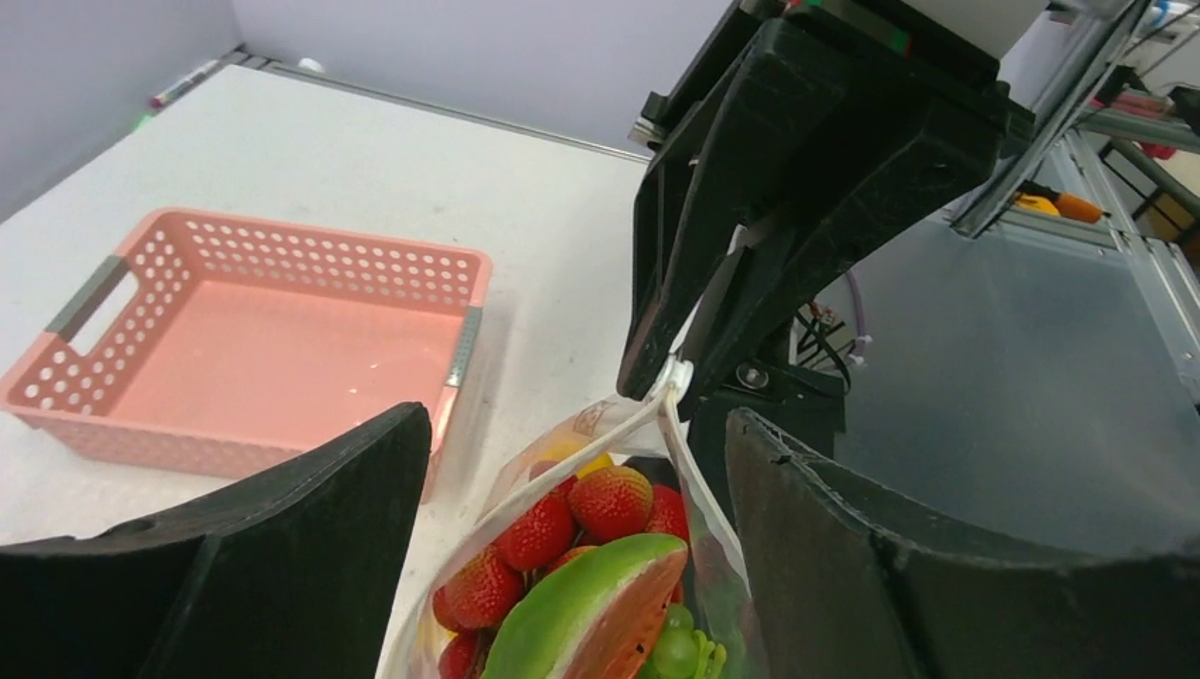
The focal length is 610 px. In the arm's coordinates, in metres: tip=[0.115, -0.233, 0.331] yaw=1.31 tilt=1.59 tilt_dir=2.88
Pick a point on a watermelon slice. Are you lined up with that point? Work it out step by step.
Watermelon slice: pixel (580, 628)
Spot straight below the gripper: (544, 575)
Gap right in the image ≈ 0.014 m
Gap up in the image ≈ -0.021 m
Image right, in the arm's axes = (cos(yaw), sin(yaw)) = (cos(1.31), sin(1.31)) = (0.258, 0.966)
Image up, in the arm's axes = (-sin(yaw), cos(yaw)) = (-0.966, 0.258)
Move = gap right * image right + gap up * image up = 0.014 * (0.258, 0.966) + (-0.021) * (-0.966, 0.258) = (0.024, 0.008) m
Goal = tip + move = (0.115, -0.233) + (0.024, 0.008) = (0.139, -0.225) m
Distance to move = sqrt(0.024^2 + 0.008^2) = 0.025 m
Lined up (within 0.02 m)? 0.025 >= 0.02, so no
